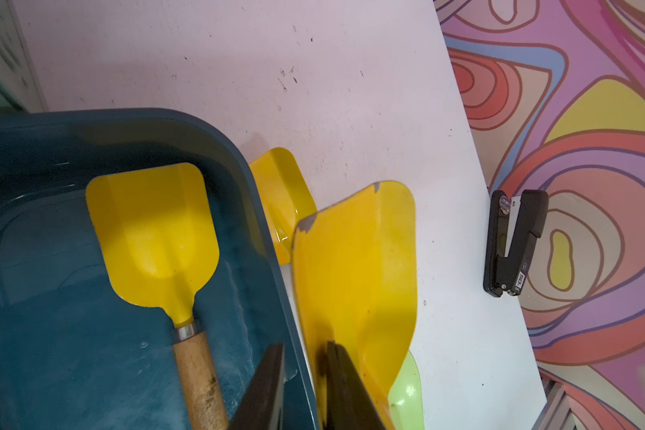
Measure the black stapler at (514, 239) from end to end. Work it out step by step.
True size ≈ 14.0 cm
Opposite edges: (510, 294), (519, 195)
Size in pixels = √((519 - 510)² + (294 - 195)²) = 99 px
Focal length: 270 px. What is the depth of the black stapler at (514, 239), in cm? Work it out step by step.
Distance from the camera = focal length × true size / size in pixels = 270 × 14.0 / 99 = 38.2 cm
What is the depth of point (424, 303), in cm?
32.1
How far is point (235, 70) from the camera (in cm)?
24.3
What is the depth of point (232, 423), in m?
0.06
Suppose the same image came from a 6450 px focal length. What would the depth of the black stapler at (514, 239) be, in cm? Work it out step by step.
Distance from the camera = focal length × true size / size in pixels = 6450 × 14.0 / 99 = 912.1 cm
